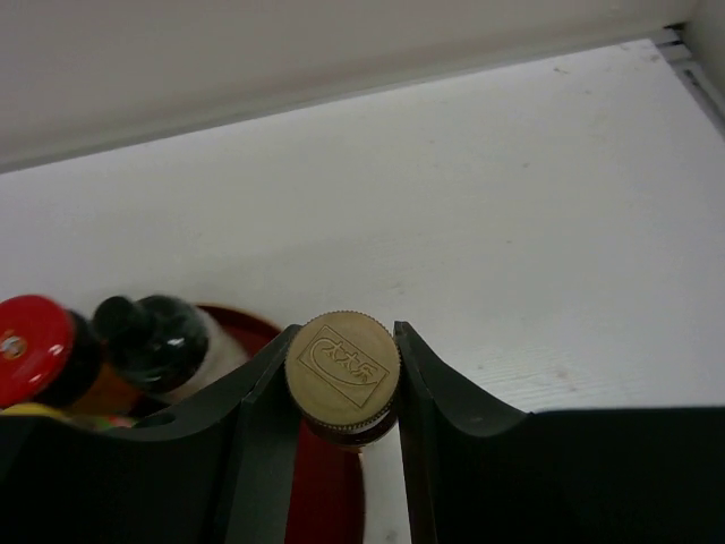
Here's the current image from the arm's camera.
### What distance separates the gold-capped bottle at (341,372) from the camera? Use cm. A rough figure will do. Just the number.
11

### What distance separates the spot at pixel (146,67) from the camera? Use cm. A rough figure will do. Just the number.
46

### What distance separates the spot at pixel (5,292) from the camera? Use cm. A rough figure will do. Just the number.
43

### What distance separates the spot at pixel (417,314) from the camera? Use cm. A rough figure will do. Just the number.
37

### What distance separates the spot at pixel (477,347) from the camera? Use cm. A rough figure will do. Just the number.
35

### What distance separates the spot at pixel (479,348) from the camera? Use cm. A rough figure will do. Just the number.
35

